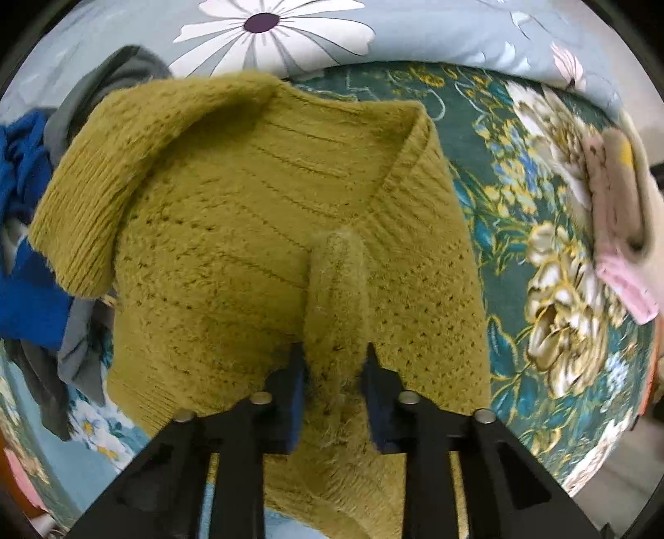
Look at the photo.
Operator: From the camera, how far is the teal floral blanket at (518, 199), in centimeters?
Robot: It's roughly 16.6 cm from the lens.
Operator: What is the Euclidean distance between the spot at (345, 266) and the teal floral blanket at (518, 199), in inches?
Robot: Around 6.9 in.
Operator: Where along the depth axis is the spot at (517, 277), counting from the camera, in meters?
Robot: Estimated at 0.162 m.
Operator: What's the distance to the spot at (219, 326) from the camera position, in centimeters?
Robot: Approximately 11.9 cm.
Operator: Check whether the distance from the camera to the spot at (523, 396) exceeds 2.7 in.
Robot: Yes.
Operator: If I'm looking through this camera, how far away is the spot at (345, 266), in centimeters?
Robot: Maybe 11.5 cm.
